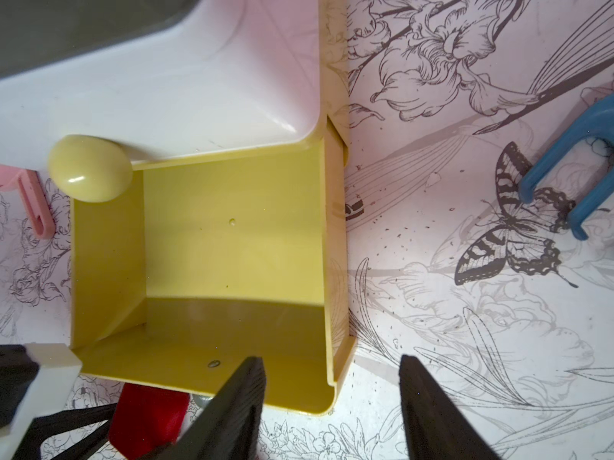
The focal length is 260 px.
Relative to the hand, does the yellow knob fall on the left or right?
left
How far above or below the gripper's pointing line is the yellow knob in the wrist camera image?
up 2.3 inches
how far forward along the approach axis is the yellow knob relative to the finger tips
1.8 inches
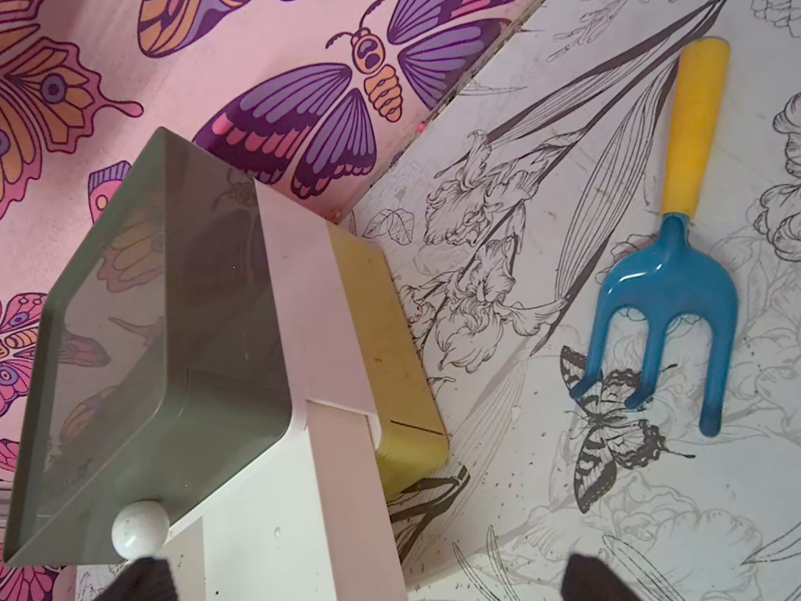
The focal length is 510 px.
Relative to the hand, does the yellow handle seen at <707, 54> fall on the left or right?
right
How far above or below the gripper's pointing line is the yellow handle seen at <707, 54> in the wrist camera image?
up 2.9 inches
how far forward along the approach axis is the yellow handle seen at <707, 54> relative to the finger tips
10.3 inches
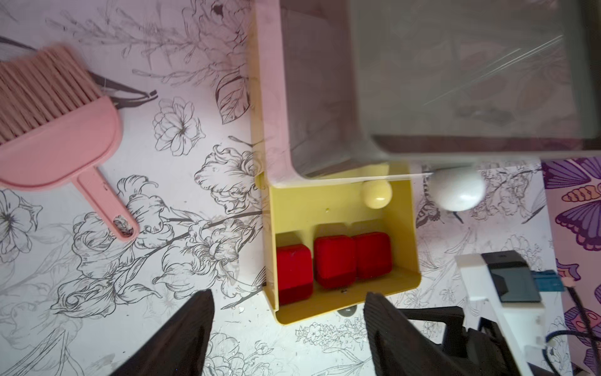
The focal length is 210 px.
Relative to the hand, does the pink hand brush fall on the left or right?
left
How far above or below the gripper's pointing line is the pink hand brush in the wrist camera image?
up 1.4 inches
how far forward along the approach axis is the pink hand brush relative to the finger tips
5.8 inches
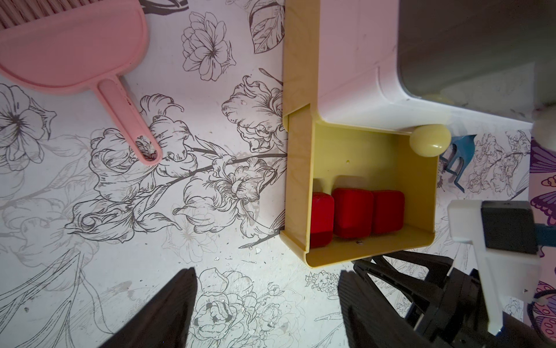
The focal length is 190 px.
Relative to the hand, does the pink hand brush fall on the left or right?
left
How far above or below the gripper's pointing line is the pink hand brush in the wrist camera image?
up 4.1 inches
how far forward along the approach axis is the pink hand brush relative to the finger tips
5.1 inches
